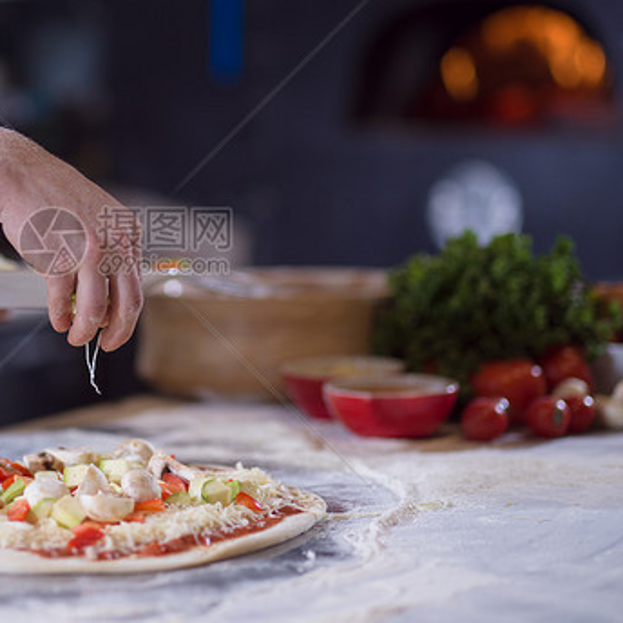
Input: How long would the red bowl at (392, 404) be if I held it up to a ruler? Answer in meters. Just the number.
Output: 0.12
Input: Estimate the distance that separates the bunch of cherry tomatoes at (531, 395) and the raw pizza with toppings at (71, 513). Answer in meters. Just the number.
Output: 0.58
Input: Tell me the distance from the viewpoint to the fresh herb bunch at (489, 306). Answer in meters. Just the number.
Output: 1.73
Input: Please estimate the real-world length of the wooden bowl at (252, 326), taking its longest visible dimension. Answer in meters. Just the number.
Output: 0.26
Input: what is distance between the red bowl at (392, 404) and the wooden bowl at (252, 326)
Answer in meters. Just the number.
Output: 0.24
